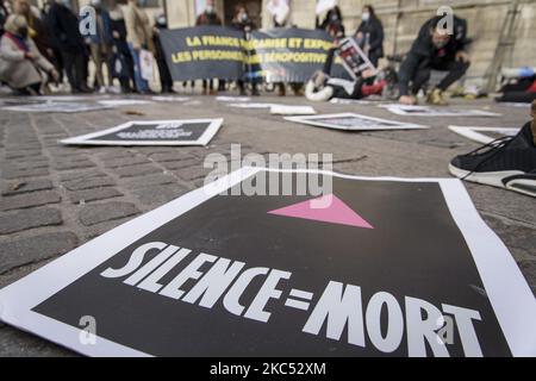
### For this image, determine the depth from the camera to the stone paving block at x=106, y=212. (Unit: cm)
~94.4 cm

